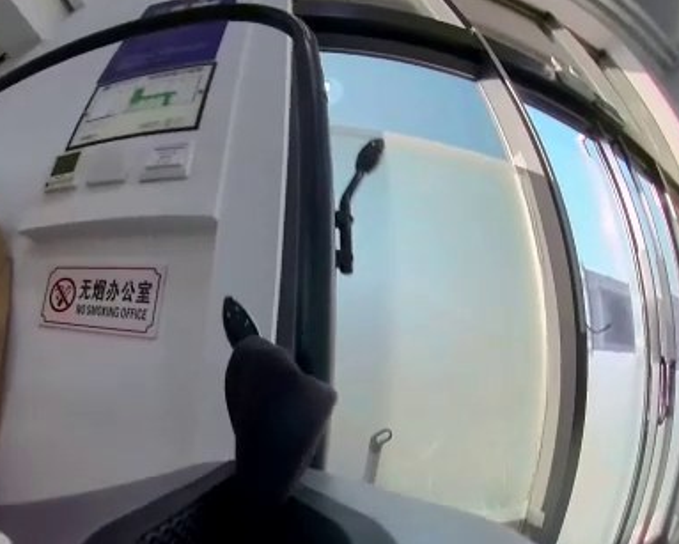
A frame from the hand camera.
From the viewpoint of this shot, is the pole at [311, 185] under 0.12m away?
no
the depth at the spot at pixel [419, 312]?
Maybe 0.809m.
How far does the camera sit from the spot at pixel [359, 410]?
Around 0.678m.
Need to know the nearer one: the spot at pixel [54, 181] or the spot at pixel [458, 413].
The spot at pixel [54, 181], I think.
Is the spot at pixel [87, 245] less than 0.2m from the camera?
no
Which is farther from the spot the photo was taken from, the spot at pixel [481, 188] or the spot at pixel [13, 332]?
That's the spot at pixel [481, 188].
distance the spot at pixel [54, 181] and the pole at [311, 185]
Close to 0.541m.
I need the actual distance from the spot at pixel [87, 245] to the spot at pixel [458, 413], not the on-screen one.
About 1.021m.
